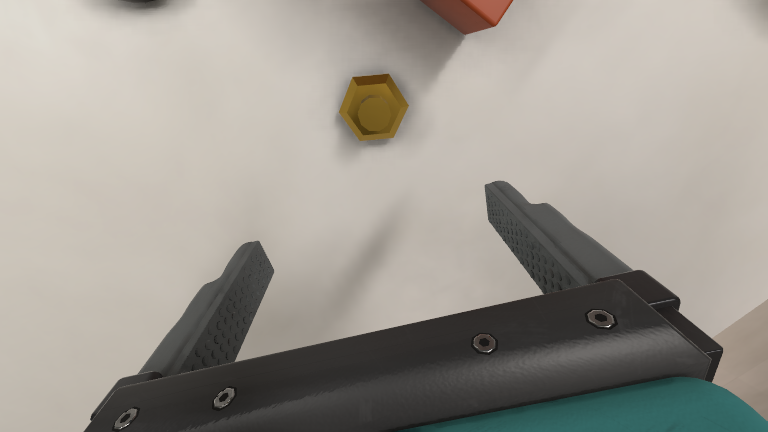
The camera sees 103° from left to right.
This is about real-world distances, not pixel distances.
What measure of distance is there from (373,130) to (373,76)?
39 mm

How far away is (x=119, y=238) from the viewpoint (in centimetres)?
25.7

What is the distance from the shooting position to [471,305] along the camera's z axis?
307mm

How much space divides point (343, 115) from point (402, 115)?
0.040 metres

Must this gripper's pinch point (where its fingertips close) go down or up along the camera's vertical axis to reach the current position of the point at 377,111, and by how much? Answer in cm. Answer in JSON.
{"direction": "up", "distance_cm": 6.9}

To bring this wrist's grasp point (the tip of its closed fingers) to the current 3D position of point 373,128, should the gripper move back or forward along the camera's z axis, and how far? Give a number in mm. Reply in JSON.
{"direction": "forward", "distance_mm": 37}

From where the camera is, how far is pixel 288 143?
229mm

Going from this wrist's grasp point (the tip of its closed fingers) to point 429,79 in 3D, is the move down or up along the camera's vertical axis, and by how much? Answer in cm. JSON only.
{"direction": "up", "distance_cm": 10.1}

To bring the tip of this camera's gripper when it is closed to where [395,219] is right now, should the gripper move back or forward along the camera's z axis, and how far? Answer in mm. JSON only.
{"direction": "forward", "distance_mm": 108}

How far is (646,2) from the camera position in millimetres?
199

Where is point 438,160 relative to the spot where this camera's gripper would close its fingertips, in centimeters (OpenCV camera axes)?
(4.7, -5.0, 8.7)

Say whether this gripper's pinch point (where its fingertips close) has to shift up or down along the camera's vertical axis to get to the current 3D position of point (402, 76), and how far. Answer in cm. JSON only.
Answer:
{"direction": "up", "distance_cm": 10.2}

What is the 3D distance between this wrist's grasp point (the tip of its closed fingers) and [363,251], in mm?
124

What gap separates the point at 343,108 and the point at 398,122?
3.8 cm

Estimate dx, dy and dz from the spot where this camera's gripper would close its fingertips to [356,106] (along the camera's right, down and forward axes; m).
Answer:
(-0.013, -0.078, 0.050)

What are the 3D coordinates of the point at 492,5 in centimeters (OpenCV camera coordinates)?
(5.2, -10.2, 14.9)

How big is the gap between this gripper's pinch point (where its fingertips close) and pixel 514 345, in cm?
10.3

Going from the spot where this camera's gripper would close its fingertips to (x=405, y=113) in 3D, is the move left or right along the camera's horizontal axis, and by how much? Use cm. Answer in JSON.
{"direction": "right", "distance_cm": 2.0}

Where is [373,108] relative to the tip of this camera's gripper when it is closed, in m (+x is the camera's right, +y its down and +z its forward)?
(-0.001, -0.071, 0.032)

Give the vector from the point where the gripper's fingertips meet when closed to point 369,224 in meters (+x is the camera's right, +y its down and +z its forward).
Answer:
(-0.007, 0.000, 0.109)
